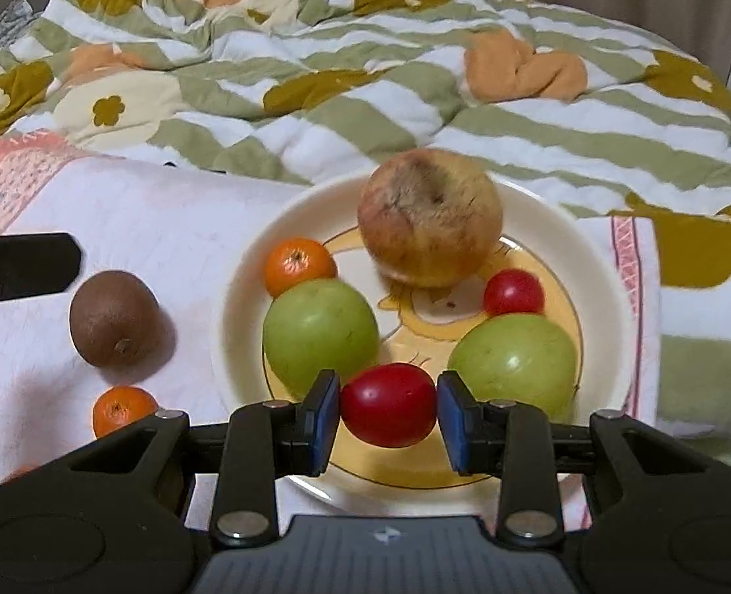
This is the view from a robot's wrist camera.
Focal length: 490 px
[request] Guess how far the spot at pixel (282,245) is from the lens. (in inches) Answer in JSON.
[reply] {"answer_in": 10}
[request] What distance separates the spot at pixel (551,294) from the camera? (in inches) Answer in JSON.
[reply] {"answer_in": 10}
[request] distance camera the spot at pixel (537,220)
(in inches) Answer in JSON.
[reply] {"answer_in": 10}
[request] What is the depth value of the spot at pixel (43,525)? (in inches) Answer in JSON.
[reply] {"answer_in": 2}
